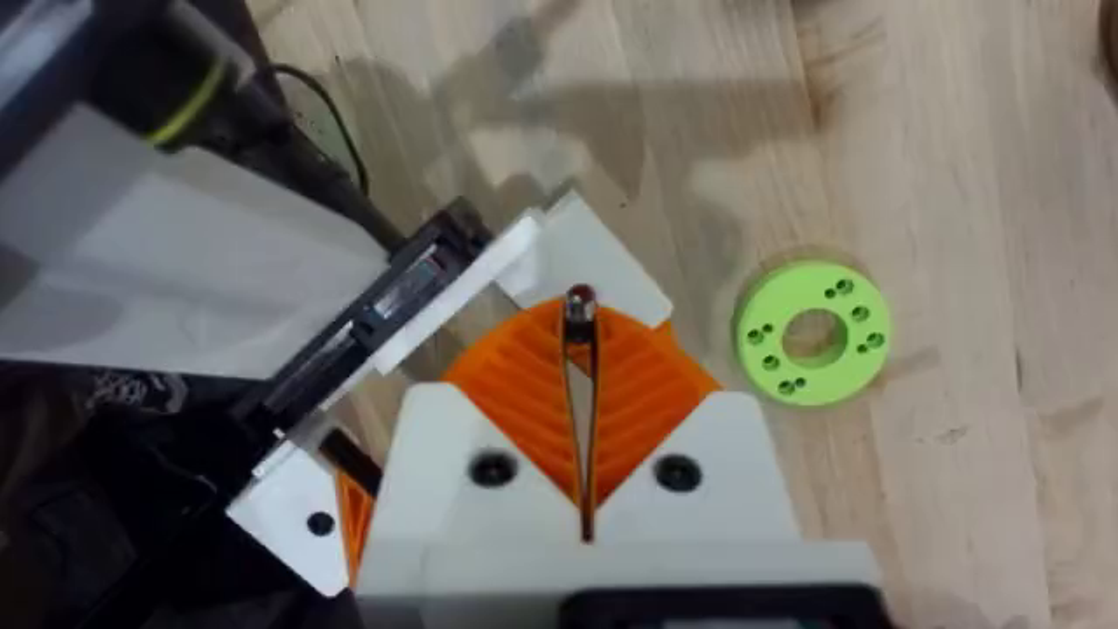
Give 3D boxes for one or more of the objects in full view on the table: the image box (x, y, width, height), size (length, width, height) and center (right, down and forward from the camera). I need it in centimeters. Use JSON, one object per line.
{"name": "lime green ring", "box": [735, 260, 158, 147], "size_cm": [8.8, 8.6, 2.1], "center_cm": [14.9, 0.9, 38.1]}

